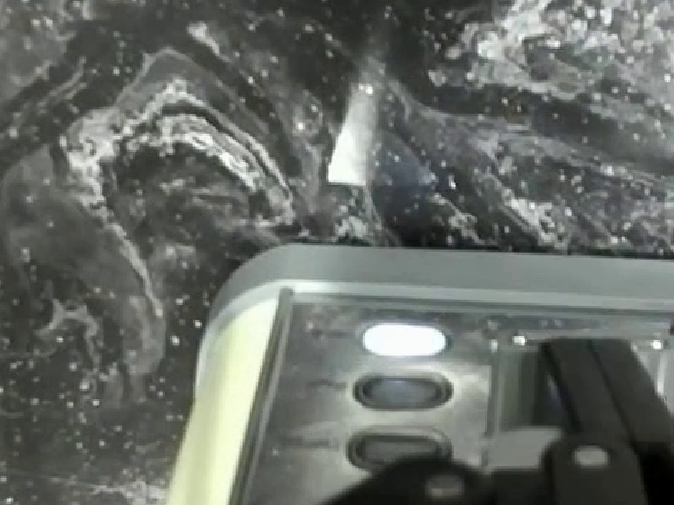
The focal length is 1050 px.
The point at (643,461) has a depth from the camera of 12.8 centimeters.
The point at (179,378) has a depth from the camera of 27.3 centimeters.
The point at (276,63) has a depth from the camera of 23.4 centimeters.
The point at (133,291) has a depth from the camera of 26.3 centimeters.
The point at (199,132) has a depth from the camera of 24.3 centimeters.
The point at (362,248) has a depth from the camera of 23.3 centimeters.
